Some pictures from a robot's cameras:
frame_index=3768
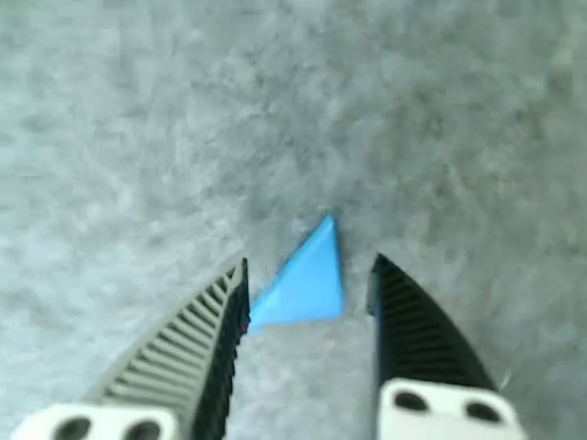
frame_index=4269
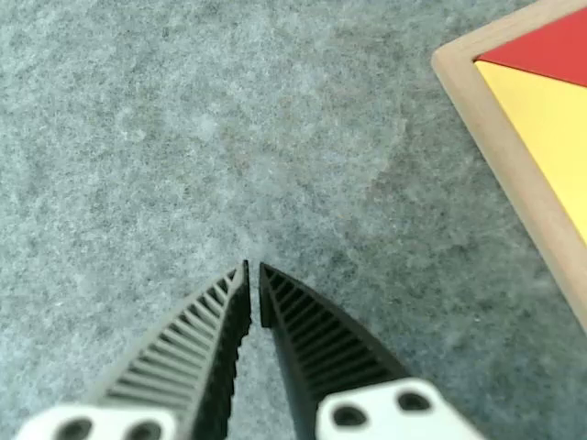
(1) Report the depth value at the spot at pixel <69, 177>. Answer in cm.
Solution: 16.4 centimetres.
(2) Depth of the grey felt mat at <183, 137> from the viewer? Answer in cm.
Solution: 15.8 centimetres.
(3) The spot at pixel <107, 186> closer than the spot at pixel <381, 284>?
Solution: No.
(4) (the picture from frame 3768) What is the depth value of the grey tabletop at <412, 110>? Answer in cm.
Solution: 11.2 centimetres.
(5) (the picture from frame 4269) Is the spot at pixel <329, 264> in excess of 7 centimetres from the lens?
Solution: Yes.
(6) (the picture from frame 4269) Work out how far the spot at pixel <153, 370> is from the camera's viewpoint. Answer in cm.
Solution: 8.7 centimetres.
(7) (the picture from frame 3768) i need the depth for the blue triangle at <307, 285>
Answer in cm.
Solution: 13.0 centimetres.
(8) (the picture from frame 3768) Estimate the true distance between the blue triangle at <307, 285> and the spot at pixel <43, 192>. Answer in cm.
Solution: 8.4 centimetres.
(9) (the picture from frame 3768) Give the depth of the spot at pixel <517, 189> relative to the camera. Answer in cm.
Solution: 12.1 centimetres.
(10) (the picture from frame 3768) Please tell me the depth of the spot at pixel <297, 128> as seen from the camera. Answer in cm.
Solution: 11.4 centimetres.
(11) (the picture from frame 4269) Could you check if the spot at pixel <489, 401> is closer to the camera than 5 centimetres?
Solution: No.
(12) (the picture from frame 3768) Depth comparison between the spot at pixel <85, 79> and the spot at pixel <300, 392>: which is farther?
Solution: The spot at pixel <300, 392>.
